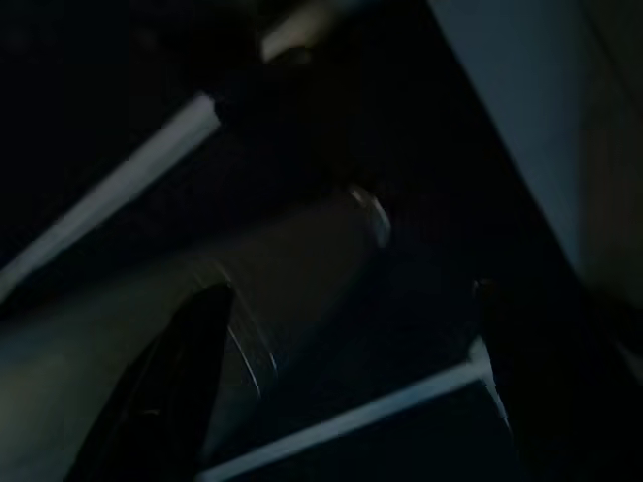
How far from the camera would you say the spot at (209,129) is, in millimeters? The spot at (209,129) sits 665 mm from the camera.
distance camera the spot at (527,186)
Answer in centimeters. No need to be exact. Relative to the camera, the spot at (527,186) sits at a depth of 61 cm.
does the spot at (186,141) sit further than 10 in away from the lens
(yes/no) yes
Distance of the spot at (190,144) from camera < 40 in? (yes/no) yes
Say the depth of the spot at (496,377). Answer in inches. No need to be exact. The spot at (496,377) sits 4 in from the camera.
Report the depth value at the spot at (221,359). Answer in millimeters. Seen from the camera, the spot at (221,359) lies at a depth of 95 mm.
